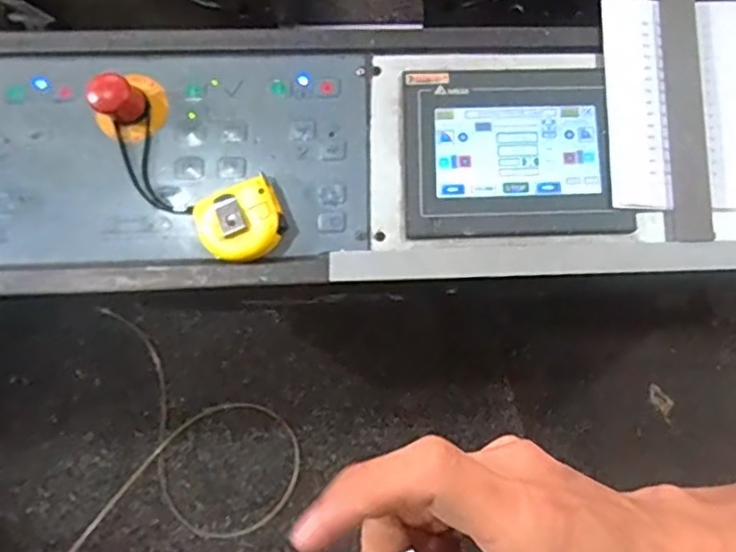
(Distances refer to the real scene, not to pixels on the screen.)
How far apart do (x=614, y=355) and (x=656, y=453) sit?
228 millimetres

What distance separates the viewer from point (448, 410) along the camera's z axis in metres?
1.472

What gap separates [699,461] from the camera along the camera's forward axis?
1.338 m

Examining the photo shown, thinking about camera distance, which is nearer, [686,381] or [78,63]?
[78,63]

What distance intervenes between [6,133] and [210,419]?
3.230 ft

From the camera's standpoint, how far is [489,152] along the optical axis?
1.877 feet

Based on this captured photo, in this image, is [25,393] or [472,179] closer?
[472,179]

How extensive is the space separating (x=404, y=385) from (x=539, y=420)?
31.6 centimetres

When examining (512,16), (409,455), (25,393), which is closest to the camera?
(409,455)

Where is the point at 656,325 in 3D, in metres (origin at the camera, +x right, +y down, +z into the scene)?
(0.694, 0.123, 1.452)

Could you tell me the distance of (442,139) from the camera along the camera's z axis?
22.74 inches

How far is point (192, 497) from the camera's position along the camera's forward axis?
145.8cm

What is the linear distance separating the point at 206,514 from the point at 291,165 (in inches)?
41.26

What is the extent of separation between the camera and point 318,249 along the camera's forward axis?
1.959 ft

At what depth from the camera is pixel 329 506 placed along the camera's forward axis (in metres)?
0.208

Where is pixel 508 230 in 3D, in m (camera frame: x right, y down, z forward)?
(0.129, -0.041, 0.562)

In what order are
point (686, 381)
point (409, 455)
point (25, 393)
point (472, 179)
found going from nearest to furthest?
point (409, 455) < point (472, 179) < point (686, 381) < point (25, 393)

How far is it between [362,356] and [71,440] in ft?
2.067

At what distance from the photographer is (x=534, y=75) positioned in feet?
1.876

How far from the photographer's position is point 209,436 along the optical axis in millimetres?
1501

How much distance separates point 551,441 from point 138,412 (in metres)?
0.910

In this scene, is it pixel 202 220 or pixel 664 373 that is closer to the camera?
pixel 202 220

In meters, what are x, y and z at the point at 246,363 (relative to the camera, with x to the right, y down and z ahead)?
(-0.263, 0.193, 1.553)
